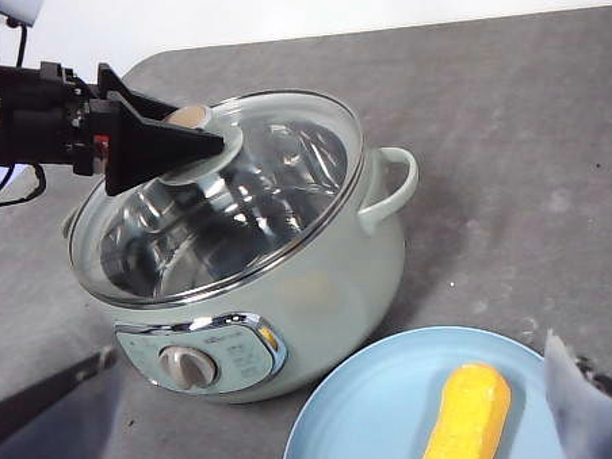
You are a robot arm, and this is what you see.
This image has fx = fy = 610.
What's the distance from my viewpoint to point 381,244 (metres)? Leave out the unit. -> 0.442
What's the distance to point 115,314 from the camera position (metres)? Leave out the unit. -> 0.411
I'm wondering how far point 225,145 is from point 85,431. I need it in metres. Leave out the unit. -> 0.344
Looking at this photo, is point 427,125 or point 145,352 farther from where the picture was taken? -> point 427,125
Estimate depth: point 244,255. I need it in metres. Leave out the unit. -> 0.563
